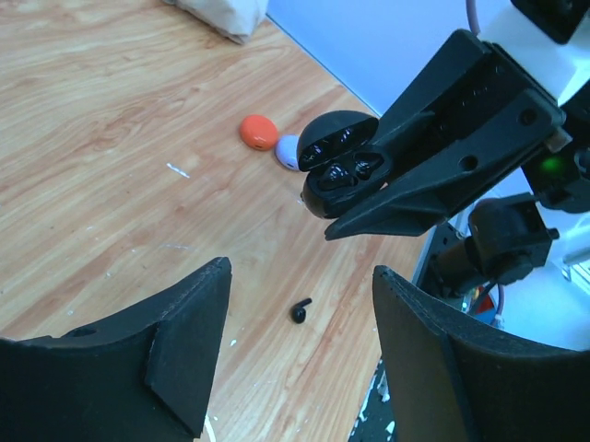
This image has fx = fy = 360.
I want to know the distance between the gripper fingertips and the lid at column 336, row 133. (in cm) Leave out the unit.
6.4
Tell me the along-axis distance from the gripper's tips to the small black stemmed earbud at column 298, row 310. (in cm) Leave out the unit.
8.3
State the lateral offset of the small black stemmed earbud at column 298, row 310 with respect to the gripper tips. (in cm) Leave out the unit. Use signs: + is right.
-0.4
